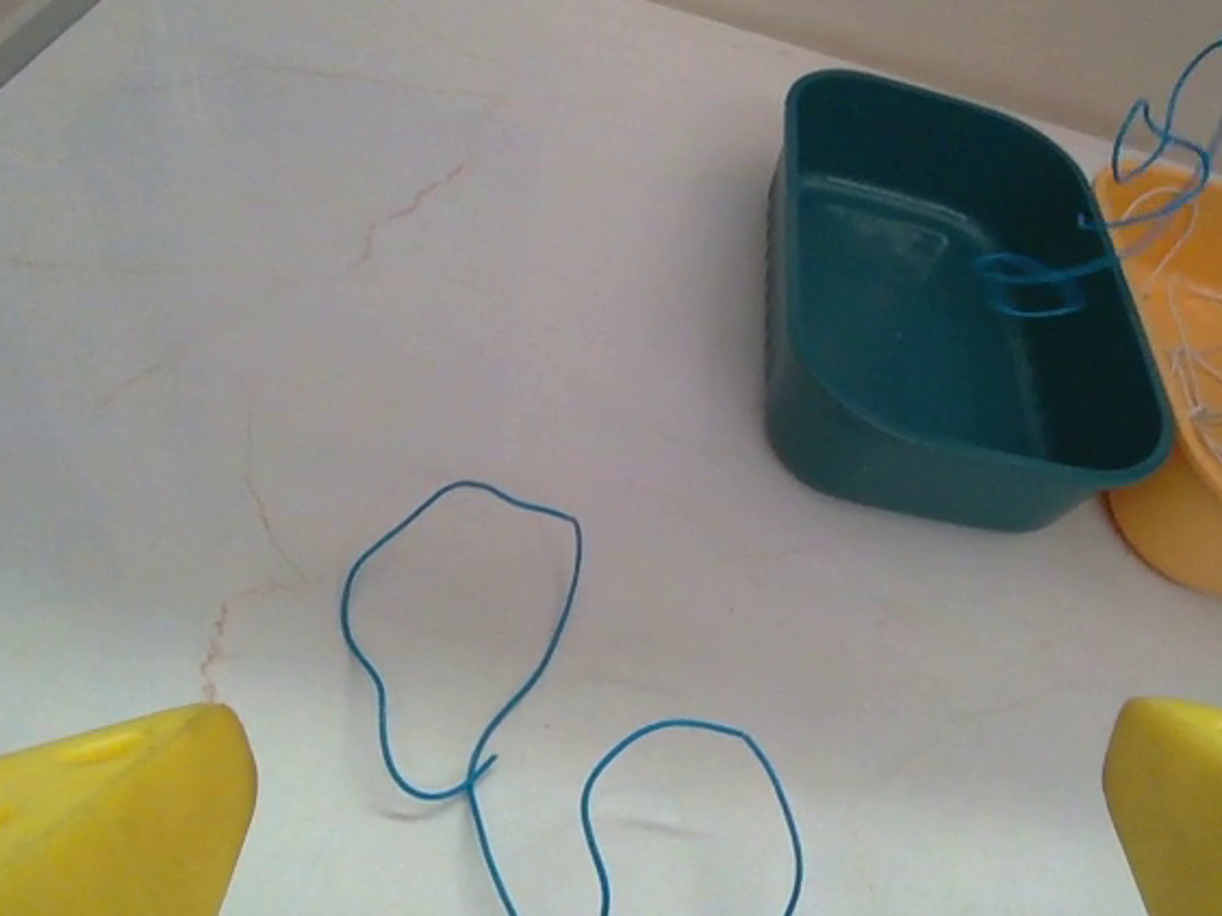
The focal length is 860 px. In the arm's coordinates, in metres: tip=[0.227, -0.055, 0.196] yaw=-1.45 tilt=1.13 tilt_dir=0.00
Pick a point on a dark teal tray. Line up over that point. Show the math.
Dark teal tray: at (925, 402)
Spot straight below the gripper: below the image
Offset right in the image ≈ 0.171 m
Offset up in the image ≈ 0.227 m
Image right, in the arm's axes = (cos(yaw), sin(yaw)) = (cos(-1.45), sin(-1.45)) = (0.121, -0.993)
Image up, in the arm's axes = (-sin(yaw), cos(yaw)) = (0.993, 0.121)
Move = offset right × image right + offset up × image up = 0.171 × (0.121, -0.993) + 0.227 × (0.993, 0.121) = (0.246, -0.142) m
New position = tip + move = (0.227, -0.055) + (0.246, -0.142) = (0.473, -0.197) m
Distance to move = √(0.246² + (-0.142)²) = 0.284 m
Lined up before the move (within 0.02 m)? 0.284 ≥ 0.02, so no
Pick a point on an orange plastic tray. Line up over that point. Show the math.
Orange plastic tray: at (1194, 522)
Spot straight below the gripper: below the image
Offset right in the image ≈ 0.255 m
Offset up in the image ≈ 0.151 m
Image right, in the arm's axes = (cos(yaw), sin(yaw)) = (cos(-1.45), sin(-1.45)) = (0.121, -0.993)
Image up, in the arm's axes = (-sin(yaw), cos(yaw)) = (0.993, 0.121)
Move = offset right × image right + offset up × image up = 0.255 × (0.121, -0.993) + 0.151 × (0.993, 0.121) = (0.181, -0.235) m
New position = tip + move = (0.227, -0.055) + (0.181, -0.235) = (0.408, -0.290) m
Distance to move = √(0.181² + (-0.235)²) = 0.297 m
Lined up before the move (within 0.02 m)? 0.297 ≥ 0.02, so no
